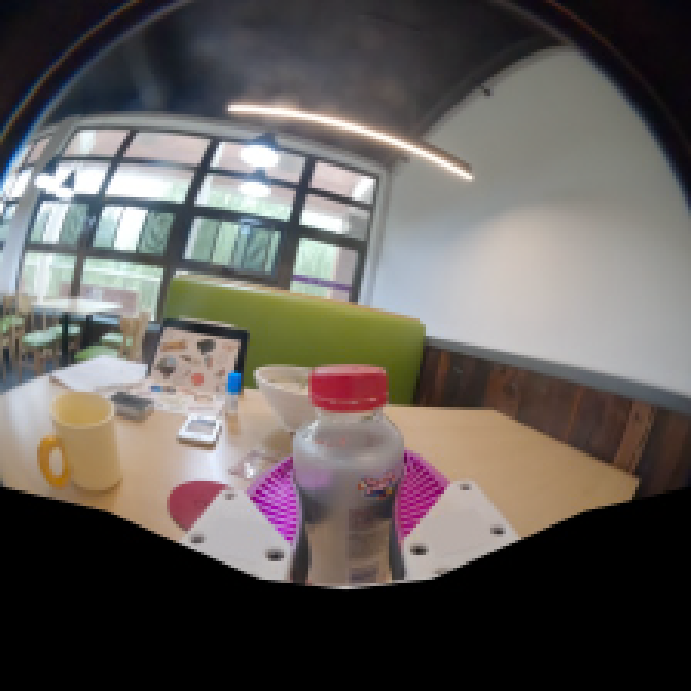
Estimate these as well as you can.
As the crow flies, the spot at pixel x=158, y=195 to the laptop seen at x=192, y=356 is 3.0 metres.
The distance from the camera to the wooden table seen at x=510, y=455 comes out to 0.5 metres.
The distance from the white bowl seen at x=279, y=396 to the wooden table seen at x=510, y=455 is 0.5 metres.
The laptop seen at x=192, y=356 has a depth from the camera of 0.6 metres.
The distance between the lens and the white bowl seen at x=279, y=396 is 0.4 metres.
